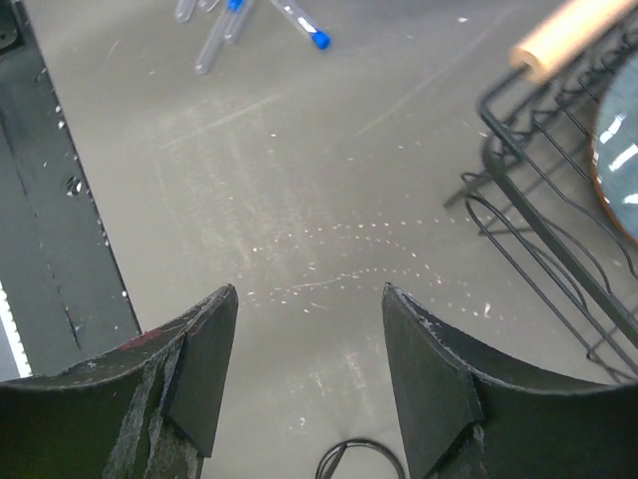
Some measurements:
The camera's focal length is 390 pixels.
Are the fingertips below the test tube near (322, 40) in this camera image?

yes

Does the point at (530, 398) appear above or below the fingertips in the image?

below

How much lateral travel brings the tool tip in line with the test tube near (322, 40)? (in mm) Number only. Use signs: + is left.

-8

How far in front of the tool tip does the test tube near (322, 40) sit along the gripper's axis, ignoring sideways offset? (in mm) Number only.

303

